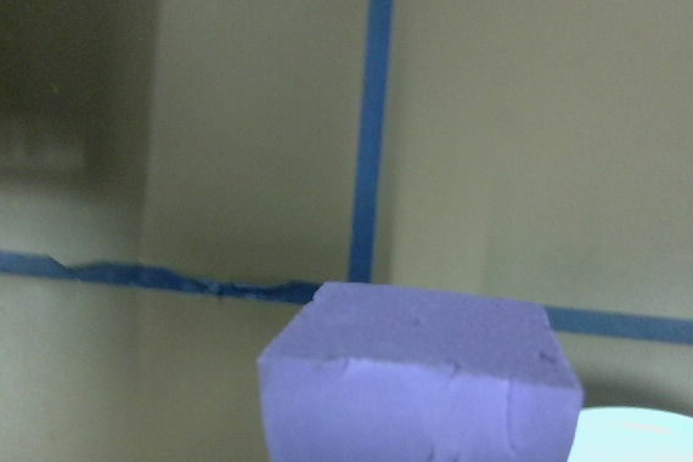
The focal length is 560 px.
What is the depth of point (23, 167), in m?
0.248
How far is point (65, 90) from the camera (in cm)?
24.4
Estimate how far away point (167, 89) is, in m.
0.240
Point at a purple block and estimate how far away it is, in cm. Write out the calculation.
Position in the image: (421, 422)
Opposite edges: (263, 418), (576, 418)
Apparent span = 576 - 263 = 313 px
True span ~ 6.2 cm
Depth = focal length * true span / apparent span = 560 * 6.2 / 313 = 11.1 cm
